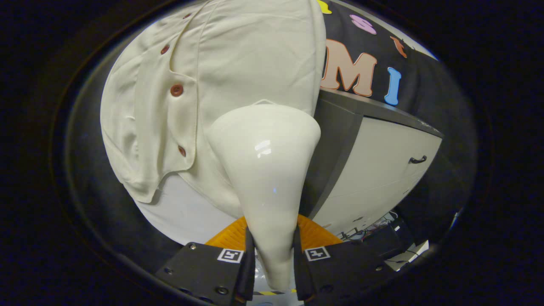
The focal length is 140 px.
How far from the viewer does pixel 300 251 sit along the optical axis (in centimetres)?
6.9

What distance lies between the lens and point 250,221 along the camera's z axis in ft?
0.339

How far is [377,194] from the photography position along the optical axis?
0.237 m

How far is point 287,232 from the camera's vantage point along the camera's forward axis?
9.6 centimetres

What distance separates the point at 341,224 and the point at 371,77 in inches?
28.69

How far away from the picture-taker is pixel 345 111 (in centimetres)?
11.8

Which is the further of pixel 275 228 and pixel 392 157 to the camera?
pixel 392 157

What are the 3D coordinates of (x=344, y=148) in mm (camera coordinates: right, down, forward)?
(73, -9, 133)

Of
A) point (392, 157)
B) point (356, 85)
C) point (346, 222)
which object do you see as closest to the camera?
point (392, 157)

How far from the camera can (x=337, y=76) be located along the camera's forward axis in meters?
0.428

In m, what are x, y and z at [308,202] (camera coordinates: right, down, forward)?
(0.055, 0.088, 0.213)

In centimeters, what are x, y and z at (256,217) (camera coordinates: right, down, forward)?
(-1.5, 5.6, 10.0)

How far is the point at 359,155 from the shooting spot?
14.2 cm

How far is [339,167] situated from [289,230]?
99mm

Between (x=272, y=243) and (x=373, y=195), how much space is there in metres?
0.265

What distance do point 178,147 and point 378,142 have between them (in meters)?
0.242

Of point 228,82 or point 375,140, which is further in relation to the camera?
point 375,140

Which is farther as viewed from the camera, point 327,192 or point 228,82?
point 327,192

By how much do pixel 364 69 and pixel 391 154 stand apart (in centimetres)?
56.6

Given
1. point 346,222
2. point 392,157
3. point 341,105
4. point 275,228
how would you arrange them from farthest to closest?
point 346,222 → point 392,157 → point 341,105 → point 275,228

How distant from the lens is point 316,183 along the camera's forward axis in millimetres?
186

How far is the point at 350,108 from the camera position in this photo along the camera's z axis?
111 millimetres

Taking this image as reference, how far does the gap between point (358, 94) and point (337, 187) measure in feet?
1.867
